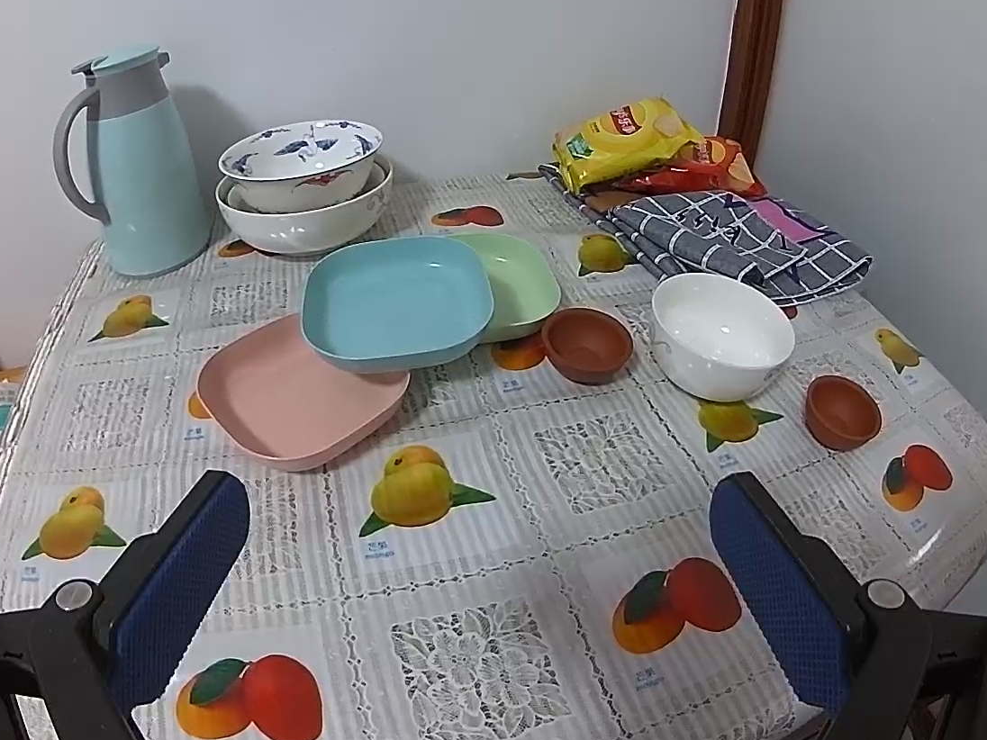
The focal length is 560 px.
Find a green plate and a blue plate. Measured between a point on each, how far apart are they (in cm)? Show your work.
Green plate: pixel (522, 284), depth ≈ 52.9 cm
Blue plate: pixel (397, 304), depth ≈ 44.2 cm
Difference across the image ≈ 10.9 cm
Depth difference = 52.9 - 44.2 = 8.7 cm
Distance = √(difference across the image² + depth difference²) = √(10.9² + 8.7²) = 13.9 cm
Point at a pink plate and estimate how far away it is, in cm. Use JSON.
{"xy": [292, 410], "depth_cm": 38.6}
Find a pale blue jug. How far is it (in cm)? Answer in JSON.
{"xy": [147, 203], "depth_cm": 49.0}
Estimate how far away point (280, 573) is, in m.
0.285
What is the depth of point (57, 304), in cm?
48.4
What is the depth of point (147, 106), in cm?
45.0
